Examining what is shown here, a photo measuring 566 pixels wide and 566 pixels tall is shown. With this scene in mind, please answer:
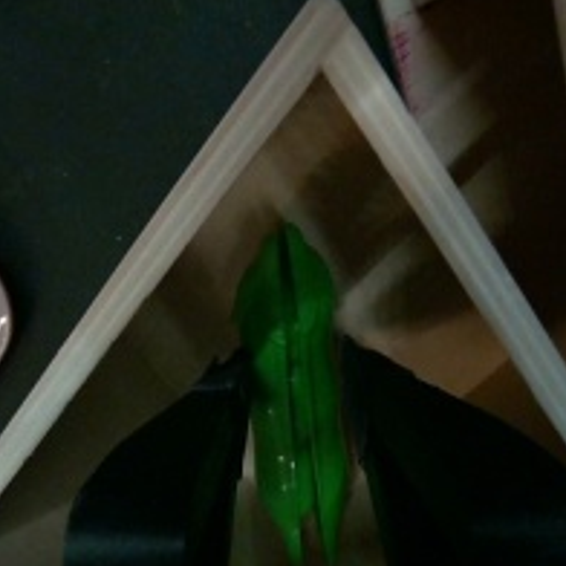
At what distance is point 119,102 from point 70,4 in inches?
0.96

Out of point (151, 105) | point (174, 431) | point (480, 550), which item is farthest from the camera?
point (151, 105)

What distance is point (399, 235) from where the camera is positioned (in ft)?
0.48

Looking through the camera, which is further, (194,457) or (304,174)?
(304,174)

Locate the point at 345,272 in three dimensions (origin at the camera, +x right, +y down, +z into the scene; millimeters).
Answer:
(20, -2, 151)

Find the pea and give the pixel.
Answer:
(295, 408)

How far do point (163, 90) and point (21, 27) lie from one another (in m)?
0.04

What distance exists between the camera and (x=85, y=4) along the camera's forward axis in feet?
0.45

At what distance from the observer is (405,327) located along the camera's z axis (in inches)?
6.11

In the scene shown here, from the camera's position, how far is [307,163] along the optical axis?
0.468 feet

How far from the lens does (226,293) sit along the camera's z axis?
0.504 feet

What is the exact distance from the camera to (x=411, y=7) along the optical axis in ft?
0.44

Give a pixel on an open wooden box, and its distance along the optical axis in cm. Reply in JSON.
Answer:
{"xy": [148, 321], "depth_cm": 15.6}

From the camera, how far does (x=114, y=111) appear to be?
14.2cm

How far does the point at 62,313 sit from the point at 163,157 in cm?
5.6

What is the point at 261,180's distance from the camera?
144 mm

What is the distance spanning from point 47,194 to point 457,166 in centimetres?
13.2

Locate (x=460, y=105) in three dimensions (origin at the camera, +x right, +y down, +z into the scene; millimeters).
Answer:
(53, -40, 138)
